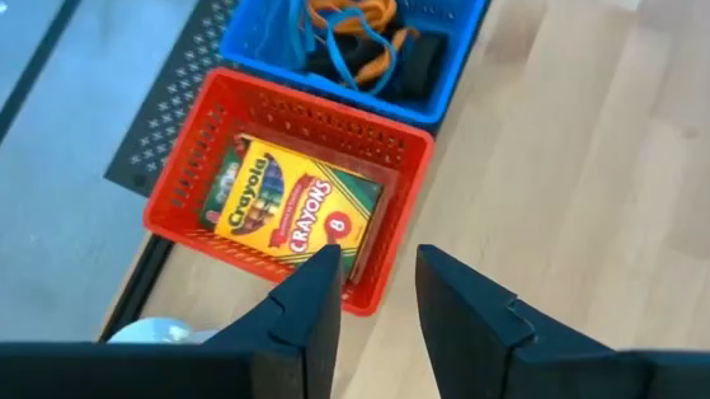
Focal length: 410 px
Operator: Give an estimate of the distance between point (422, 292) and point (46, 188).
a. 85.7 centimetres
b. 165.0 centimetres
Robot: b. 165.0 centimetres
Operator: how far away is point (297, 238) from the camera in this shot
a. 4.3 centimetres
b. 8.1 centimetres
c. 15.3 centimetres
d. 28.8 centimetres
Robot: d. 28.8 centimetres
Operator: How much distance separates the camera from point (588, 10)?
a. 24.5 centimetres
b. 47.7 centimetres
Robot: b. 47.7 centimetres
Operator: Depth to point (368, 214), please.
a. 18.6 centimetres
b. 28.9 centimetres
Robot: b. 28.9 centimetres
